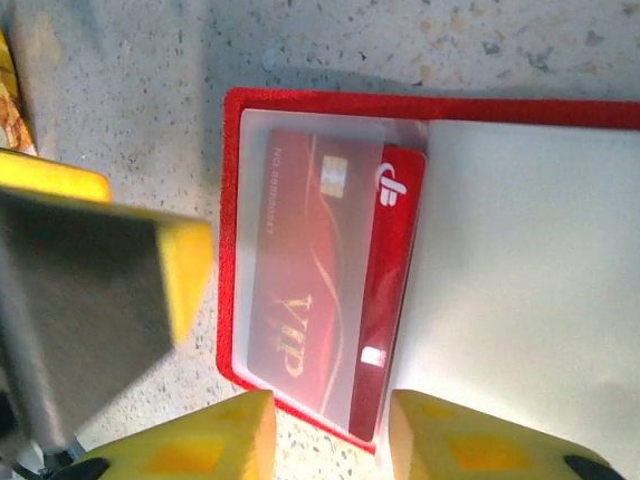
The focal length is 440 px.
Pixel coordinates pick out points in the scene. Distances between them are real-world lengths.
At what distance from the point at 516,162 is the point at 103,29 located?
25.0 centimetres

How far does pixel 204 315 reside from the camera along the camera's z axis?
0.666 feet

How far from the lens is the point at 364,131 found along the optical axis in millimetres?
120

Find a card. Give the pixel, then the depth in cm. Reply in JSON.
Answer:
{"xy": [324, 279], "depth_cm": 13.2}

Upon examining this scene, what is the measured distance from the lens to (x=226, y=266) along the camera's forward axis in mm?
161

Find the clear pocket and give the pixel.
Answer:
[248,201]

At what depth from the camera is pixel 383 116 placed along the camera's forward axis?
0.386 feet

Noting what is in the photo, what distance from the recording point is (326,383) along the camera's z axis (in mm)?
137

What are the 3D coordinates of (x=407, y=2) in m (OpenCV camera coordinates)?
(0.023, -0.063, 0.116)

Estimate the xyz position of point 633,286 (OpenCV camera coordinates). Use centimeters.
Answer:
(6.3, 0.9, 8.6)

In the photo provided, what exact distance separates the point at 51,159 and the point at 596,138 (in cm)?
36.9

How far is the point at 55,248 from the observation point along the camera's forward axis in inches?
3.50

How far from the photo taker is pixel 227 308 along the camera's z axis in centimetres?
16.3

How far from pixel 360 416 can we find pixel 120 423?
233mm

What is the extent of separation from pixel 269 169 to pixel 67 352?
0.078m

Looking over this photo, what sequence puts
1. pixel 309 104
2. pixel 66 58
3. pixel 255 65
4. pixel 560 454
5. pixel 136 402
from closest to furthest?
1. pixel 560 454
2. pixel 309 104
3. pixel 255 65
4. pixel 136 402
5. pixel 66 58

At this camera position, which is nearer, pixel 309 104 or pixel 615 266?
pixel 615 266

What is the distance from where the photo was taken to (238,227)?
0.156 m

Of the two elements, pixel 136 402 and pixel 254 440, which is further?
pixel 136 402

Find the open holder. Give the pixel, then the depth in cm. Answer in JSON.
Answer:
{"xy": [525, 112], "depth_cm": 9.7}
